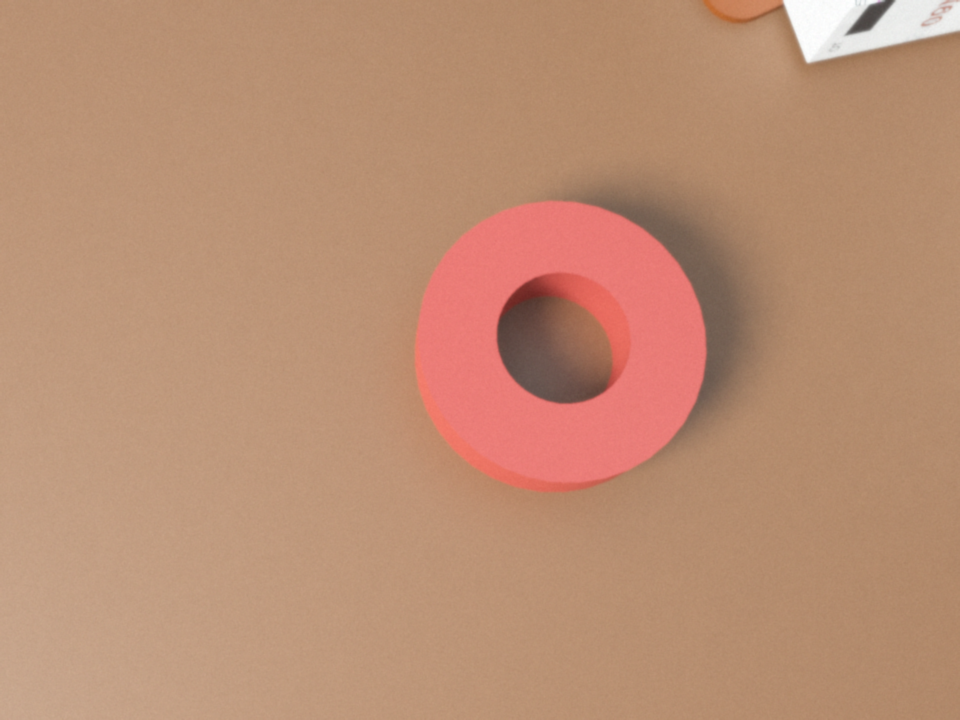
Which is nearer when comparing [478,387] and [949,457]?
[478,387]

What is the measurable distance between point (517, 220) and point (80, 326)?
10.9 cm

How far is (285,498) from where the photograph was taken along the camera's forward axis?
244 mm

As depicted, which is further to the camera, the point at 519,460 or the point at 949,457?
the point at 949,457

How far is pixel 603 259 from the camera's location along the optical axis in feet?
0.808

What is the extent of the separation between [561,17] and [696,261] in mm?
78

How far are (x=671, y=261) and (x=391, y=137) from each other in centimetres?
8.0

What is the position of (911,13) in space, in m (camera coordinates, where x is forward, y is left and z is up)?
(0.271, -0.114, 0.091)

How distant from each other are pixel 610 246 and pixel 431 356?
0.168 ft

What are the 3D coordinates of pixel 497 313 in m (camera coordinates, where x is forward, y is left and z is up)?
(0.240, -0.004, 0.011)

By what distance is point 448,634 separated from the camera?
240mm

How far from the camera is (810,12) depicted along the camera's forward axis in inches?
10.85

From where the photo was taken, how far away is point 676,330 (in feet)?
0.800

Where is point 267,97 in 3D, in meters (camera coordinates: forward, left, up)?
(0.268, 0.056, 0.069)

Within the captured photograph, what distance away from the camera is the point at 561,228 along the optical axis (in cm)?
24.7

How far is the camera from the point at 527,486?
0.806ft

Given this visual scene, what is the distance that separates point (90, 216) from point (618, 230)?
13.1 centimetres

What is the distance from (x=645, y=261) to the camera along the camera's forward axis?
0.247 m

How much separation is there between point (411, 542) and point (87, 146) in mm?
129

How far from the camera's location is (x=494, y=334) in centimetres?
23.9
